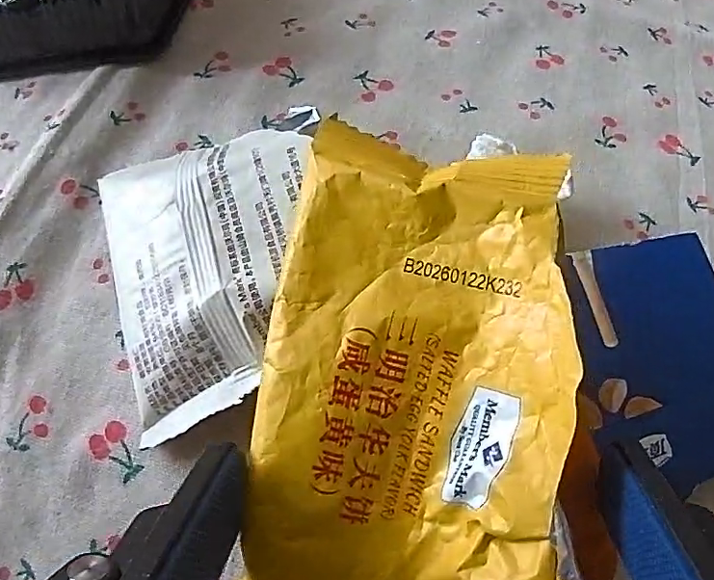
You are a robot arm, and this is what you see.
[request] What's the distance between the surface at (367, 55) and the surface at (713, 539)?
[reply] around 20.6 cm
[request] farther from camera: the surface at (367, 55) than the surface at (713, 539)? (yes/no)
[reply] yes
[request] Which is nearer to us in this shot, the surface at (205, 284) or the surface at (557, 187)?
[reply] the surface at (557, 187)
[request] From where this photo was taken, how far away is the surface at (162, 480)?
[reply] around 14.3 cm
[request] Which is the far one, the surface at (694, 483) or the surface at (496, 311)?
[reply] the surface at (694, 483)
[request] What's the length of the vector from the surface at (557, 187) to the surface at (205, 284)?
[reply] around 8.7 cm
